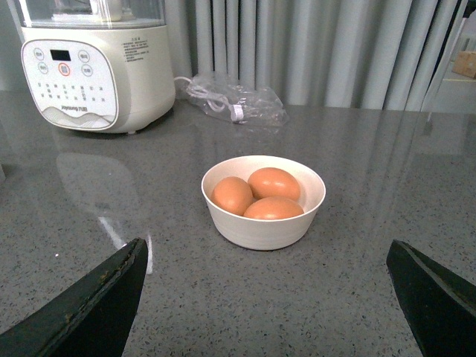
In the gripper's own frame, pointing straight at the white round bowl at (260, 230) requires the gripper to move down.
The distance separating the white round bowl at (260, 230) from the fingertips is 0.149 metres.
